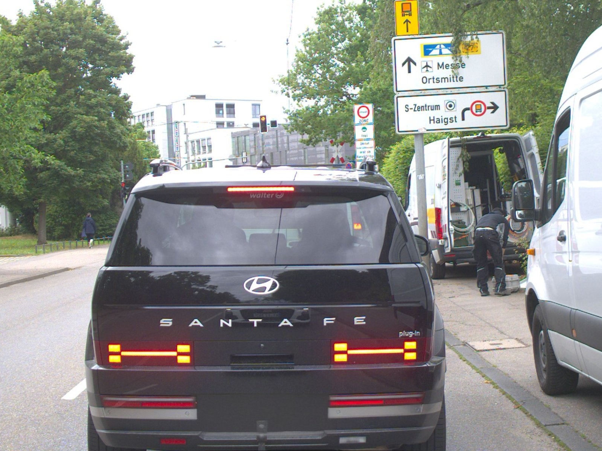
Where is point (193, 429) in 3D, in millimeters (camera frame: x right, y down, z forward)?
(-499, 948, 6030)

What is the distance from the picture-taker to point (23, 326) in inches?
691

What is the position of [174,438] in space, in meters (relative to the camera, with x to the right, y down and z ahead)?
(-0.59, 1.00, 6.07)

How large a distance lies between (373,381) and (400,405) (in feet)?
0.61

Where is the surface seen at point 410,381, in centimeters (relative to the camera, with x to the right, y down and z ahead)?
(51, 73, 607)

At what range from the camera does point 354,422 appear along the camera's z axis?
6.06 meters

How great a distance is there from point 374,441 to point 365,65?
185ft

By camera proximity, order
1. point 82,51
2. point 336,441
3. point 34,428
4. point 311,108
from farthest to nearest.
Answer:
1. point 311,108
2. point 82,51
3. point 34,428
4. point 336,441

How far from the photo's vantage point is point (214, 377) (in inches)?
239

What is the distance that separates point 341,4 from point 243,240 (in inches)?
2173

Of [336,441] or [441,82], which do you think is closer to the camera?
[336,441]

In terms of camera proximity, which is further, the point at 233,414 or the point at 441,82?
the point at 441,82

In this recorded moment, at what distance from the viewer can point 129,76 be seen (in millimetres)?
59303

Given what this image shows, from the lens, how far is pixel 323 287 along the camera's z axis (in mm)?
6063

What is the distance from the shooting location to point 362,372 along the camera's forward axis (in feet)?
19.9

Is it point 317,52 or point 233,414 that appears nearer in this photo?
point 233,414

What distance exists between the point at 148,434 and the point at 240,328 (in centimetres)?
65

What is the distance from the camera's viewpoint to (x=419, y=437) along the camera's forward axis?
6.10 meters

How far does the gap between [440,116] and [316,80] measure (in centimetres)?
3987

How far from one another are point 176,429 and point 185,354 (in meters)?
0.35

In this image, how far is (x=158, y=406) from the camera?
6.16 metres

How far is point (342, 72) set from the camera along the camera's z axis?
66348 mm

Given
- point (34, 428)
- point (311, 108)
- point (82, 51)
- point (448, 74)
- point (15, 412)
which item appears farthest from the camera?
point (311, 108)
